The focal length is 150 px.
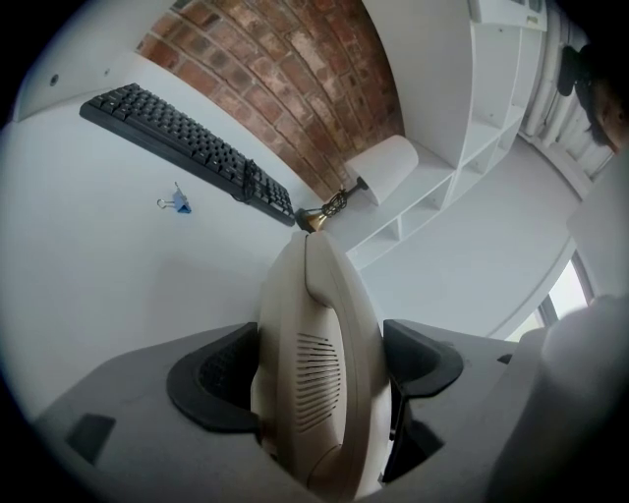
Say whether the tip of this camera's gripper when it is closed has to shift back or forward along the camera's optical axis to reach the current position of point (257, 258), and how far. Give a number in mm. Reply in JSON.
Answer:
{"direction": "forward", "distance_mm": 97}

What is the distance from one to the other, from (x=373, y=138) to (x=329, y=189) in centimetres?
28.4

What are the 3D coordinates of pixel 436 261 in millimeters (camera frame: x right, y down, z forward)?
(652, 60, 690)

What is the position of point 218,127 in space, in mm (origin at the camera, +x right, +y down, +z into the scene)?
(-207, -260, 225)

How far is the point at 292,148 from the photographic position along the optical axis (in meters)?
0.428

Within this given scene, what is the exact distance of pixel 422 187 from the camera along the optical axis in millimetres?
394

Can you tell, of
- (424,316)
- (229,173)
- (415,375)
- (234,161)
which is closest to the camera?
(415,375)

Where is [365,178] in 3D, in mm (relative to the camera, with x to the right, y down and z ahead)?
(117, -180, 339)

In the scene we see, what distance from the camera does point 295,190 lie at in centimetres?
44.7

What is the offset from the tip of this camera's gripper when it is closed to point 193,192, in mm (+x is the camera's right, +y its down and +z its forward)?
(-175, -132, 48)

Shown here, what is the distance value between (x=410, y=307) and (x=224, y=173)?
3.165 ft

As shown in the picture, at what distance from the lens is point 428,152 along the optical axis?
39.8 cm

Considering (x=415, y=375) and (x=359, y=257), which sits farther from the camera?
(x=359, y=257)

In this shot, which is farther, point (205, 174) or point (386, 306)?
point (386, 306)

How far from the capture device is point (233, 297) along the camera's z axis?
5.61 inches

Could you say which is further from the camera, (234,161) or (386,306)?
(386,306)

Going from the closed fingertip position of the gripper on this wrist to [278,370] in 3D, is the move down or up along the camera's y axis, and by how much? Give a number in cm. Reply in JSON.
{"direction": "down", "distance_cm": 2.4}

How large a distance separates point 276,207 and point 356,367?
30.1cm

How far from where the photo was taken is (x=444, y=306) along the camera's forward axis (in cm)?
63.7

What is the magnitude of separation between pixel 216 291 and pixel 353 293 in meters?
0.129

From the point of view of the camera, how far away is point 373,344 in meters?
0.078

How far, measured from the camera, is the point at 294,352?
8.5 centimetres

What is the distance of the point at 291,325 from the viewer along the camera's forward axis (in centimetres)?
9.1

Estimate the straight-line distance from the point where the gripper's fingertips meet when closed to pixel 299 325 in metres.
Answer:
0.027

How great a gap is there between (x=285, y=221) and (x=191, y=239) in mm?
221

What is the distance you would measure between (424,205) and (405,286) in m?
0.442

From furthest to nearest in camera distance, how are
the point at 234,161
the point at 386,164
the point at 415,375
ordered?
the point at 386,164 > the point at 234,161 > the point at 415,375
